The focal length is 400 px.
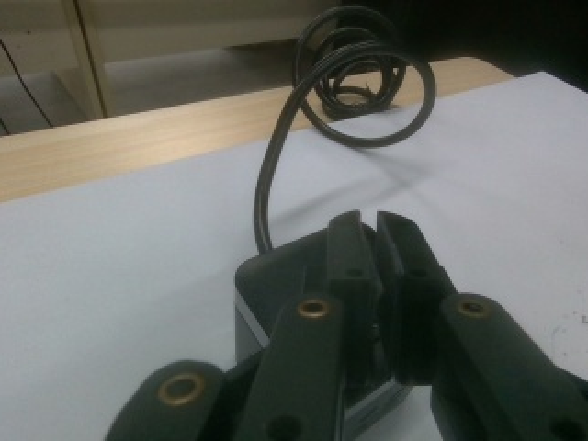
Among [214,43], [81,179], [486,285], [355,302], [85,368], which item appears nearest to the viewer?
[355,302]

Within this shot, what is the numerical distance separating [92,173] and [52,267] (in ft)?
0.325

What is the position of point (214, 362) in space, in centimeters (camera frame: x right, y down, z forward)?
(-3.3, 6.0, 17.2)

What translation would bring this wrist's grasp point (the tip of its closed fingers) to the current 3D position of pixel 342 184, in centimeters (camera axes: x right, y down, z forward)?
(1.3, -3.1, 15.3)

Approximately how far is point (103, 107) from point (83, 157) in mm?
1217

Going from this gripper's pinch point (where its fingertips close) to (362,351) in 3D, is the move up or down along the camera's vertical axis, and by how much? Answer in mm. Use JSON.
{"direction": "down", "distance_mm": 18}

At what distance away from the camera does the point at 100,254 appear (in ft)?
0.680

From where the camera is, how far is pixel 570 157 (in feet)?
1.078

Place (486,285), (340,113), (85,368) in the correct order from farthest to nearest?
(340,113) > (486,285) > (85,368)

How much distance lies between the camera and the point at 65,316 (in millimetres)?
182

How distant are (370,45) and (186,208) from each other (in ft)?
0.437

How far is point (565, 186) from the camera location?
29.4cm

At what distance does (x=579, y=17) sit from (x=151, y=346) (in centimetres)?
80.1

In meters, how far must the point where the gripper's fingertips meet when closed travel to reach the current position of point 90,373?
0.125

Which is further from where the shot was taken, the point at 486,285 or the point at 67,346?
the point at 486,285

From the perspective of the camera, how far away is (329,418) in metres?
0.051

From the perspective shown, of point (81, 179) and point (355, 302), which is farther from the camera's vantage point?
point (81, 179)

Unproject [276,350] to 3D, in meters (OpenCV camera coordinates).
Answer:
(-0.003, 0.021, 0.064)

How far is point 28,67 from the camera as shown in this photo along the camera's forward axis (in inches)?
46.34

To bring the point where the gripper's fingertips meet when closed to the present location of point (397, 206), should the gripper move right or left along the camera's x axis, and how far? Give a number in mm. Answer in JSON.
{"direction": "right", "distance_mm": 48}

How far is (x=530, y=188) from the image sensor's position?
287 mm

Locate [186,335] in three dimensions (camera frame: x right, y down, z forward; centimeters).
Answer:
(-4.7, 5.1, 18.0)

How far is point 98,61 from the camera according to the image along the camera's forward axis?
1.263 m

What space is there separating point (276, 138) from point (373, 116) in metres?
0.166

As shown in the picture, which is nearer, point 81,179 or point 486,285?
point 486,285

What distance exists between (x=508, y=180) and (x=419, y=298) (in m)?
0.256

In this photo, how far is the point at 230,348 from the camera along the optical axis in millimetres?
177
